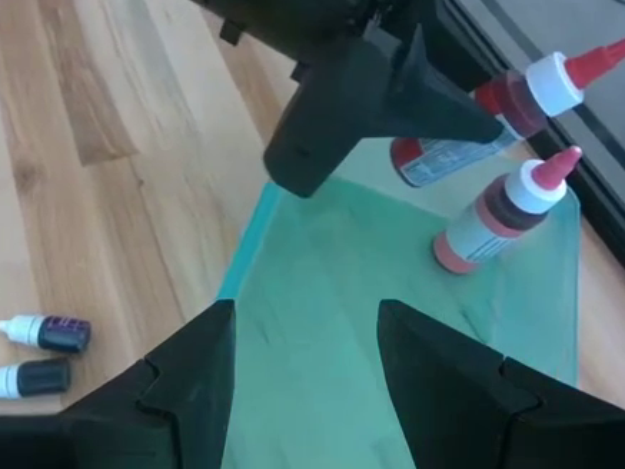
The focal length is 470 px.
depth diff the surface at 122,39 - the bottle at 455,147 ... 11.5 cm.
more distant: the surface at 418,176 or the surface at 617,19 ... The surface at 617,19.
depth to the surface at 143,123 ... 33.4 cm.
